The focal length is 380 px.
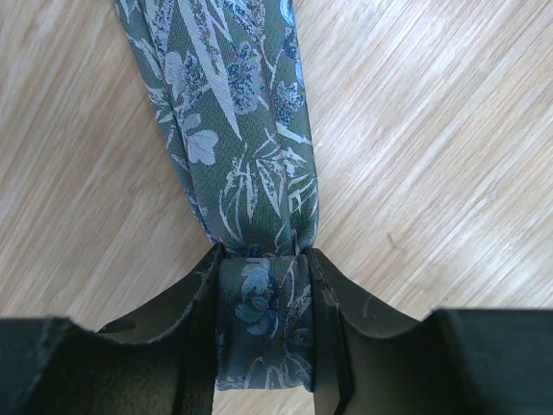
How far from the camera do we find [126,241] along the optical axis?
14.5 cm

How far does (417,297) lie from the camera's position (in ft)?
0.56

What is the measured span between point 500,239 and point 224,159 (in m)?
0.12

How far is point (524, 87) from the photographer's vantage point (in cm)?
13.9

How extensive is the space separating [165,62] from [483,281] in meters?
0.16

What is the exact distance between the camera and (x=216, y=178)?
0.13 m

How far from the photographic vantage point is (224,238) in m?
0.14

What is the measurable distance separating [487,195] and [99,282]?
162 mm

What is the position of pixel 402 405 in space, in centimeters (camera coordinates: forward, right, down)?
(3.6, 1.2, 1.9)

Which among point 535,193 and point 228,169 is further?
point 535,193

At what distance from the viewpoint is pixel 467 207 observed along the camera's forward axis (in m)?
0.16

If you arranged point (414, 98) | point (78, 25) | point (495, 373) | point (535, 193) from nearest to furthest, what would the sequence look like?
point (495, 373) → point (78, 25) → point (414, 98) → point (535, 193)

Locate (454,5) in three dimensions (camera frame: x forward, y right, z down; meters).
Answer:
(0.125, 0.060, -0.068)

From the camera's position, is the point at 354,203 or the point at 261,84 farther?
the point at 354,203

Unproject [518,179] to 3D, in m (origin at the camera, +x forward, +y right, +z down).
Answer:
(0.154, 0.100, -0.011)

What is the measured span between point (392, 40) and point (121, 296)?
14.2cm

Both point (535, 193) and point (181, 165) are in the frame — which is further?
point (535, 193)

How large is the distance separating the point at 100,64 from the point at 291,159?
71 millimetres

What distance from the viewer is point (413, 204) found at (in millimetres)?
153

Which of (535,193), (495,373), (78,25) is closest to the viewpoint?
(495,373)

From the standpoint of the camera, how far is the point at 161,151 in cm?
13.4

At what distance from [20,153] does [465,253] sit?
17.9 cm

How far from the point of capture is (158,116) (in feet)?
0.41
